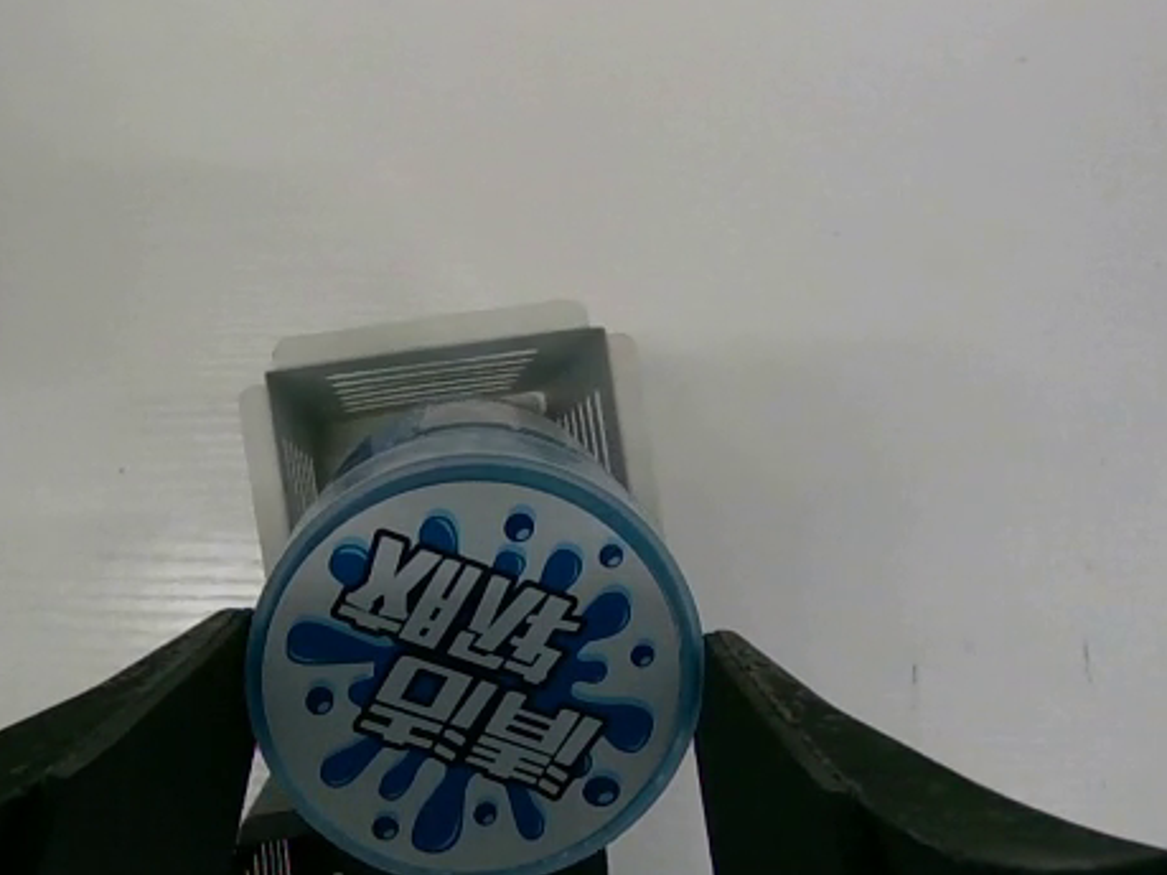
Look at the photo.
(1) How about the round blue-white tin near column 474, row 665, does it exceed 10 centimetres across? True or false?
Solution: false
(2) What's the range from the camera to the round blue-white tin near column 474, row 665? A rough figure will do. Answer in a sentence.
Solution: It's 14 centimetres away.
